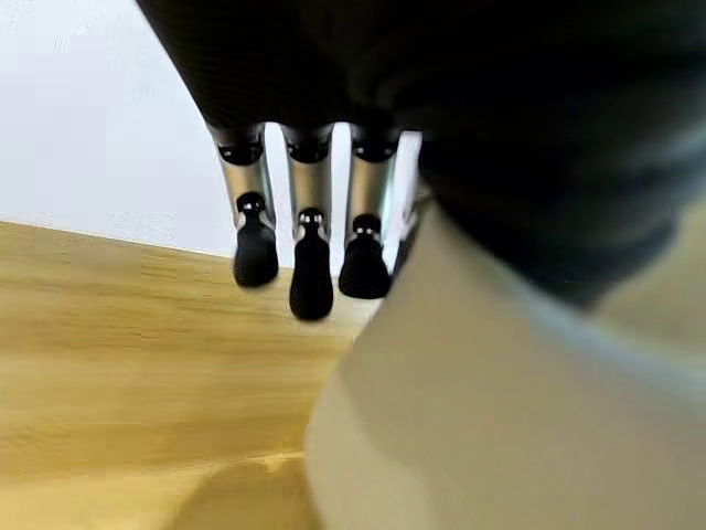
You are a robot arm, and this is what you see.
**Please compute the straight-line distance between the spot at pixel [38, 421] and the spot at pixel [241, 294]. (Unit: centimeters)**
5 cm

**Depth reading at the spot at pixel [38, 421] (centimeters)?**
8 cm

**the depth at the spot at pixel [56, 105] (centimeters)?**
13 cm

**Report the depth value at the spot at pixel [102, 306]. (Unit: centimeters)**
9 cm

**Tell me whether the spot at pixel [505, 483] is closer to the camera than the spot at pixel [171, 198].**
Yes

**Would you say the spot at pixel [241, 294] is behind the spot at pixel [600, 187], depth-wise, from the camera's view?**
Yes

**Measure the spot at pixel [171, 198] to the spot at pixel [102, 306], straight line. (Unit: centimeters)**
7 cm

